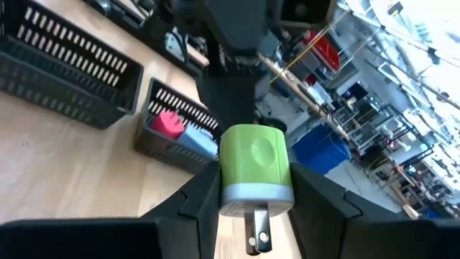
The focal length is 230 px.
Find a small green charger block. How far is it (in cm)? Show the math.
Position in the image: (255, 169)
Opposite edges: (221, 170), (290, 170)
Apparent size = 290 − 221 = 69 px
Physical size ≈ 2.8 cm
Depth = focal length × physical size ÷ apparent size = 230 × 2.8 ÷ 69 = 9.3 cm
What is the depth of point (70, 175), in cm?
21.5
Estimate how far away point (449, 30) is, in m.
3.359
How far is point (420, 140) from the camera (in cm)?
445.1
